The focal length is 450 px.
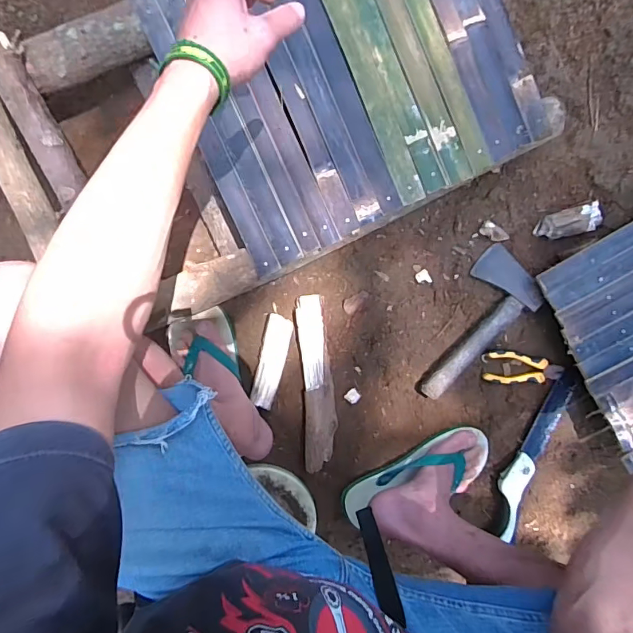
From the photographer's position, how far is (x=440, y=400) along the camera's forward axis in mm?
769

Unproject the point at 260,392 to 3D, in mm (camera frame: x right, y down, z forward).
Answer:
(-94, 129, 751)

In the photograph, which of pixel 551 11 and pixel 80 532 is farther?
pixel 551 11

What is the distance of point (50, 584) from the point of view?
0.189 metres

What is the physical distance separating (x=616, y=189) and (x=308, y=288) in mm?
527

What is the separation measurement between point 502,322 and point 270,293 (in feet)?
1.261

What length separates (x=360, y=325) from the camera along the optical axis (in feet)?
2.521

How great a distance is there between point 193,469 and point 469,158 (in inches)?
21.63

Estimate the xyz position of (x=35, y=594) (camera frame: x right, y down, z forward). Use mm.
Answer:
(-118, 116, 183)

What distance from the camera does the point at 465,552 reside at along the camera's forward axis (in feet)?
1.901

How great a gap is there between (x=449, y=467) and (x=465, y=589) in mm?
238

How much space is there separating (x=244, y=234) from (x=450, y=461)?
1.620 feet

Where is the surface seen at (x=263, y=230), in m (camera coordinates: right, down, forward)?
(-0.074, -0.119, 0.642)

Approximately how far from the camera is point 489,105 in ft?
2.167

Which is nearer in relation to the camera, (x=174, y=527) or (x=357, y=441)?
(x=174, y=527)

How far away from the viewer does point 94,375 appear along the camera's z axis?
279 mm

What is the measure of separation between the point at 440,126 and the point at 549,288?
29.3 cm

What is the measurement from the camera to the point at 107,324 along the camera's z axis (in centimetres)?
29.7

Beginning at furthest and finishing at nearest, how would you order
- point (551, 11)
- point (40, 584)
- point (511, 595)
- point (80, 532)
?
point (551, 11) → point (511, 595) → point (80, 532) → point (40, 584)

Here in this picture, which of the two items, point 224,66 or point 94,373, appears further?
point 224,66

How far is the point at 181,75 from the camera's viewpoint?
35.4 centimetres

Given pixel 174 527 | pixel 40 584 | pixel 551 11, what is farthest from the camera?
pixel 551 11

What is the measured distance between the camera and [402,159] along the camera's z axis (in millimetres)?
651
